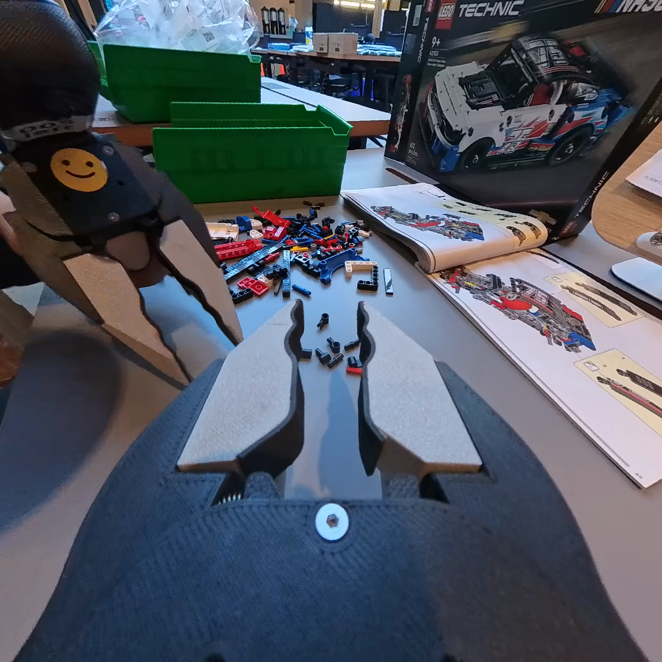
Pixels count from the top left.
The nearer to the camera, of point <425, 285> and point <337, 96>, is point <425, 285>.
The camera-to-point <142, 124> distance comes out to 52.7 cm.
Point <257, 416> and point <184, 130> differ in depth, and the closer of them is point <257, 416>.
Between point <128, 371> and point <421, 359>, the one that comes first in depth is point <421, 359>.
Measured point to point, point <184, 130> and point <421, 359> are 44.7 cm apart.
